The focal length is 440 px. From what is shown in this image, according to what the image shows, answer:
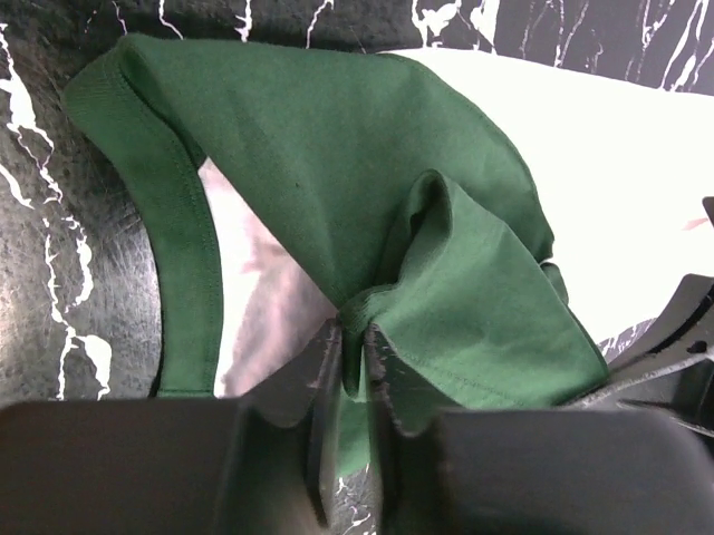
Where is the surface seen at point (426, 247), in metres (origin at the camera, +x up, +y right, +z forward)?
(0.010, 0.028, 0.179)

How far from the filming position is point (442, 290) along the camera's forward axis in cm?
19.2

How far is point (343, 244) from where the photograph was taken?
181 mm

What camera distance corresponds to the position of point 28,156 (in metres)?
0.140

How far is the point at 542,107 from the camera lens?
10.08 inches

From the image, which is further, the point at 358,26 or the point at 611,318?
the point at 611,318

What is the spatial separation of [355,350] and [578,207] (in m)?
0.251

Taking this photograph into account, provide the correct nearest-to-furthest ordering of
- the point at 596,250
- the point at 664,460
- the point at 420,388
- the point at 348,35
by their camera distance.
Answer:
the point at 664,460 < the point at 420,388 < the point at 348,35 < the point at 596,250

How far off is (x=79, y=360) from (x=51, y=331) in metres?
0.018

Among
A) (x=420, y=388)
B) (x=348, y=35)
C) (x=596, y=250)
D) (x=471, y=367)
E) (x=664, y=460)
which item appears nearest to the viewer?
(x=664, y=460)

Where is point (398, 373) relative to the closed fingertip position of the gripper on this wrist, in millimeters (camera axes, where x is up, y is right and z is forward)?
(-3, 11, -55)

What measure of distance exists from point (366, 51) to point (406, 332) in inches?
4.79

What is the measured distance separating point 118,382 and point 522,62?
258mm

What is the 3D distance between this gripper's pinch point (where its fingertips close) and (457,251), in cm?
6.8

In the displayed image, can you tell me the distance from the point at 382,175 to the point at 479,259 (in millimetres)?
59

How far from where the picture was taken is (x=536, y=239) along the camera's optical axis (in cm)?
29.1

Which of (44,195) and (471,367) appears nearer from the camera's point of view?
(44,195)

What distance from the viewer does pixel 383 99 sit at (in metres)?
0.185

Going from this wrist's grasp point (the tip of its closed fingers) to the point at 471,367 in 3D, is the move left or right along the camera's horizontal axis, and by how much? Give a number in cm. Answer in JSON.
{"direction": "right", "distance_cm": 5.6}

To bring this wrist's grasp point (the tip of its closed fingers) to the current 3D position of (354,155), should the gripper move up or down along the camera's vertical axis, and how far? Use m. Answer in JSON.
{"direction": "up", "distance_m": 0.068}

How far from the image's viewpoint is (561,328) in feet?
0.727

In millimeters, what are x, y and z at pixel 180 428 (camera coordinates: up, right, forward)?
(-13, -15, 35)

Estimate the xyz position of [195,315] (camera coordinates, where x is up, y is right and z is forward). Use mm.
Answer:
(-20, -72, 192)

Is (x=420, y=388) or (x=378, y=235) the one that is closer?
(x=420, y=388)

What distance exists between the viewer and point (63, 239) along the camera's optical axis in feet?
0.511

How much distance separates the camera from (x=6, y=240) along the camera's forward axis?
5.79 inches
